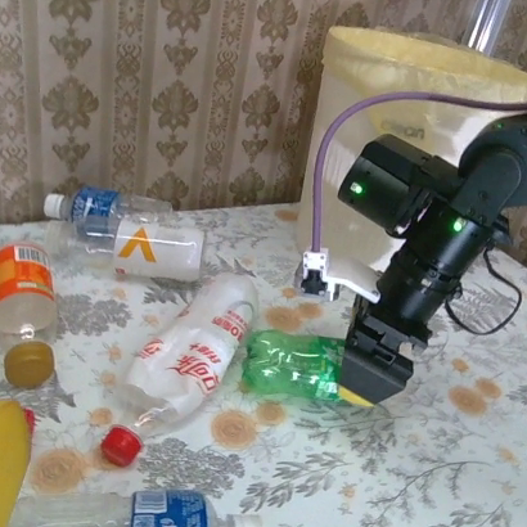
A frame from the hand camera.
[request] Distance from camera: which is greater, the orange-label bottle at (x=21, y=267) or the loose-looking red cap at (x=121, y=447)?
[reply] The orange-label bottle
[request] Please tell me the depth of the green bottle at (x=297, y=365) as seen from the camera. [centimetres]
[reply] 47.2 centimetres
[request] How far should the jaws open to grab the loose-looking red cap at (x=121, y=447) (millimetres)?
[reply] 27 millimetres
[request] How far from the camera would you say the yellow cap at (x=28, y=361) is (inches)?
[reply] 16.8 inches
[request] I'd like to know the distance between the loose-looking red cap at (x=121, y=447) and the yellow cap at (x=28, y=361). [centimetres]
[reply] 11.4 centimetres
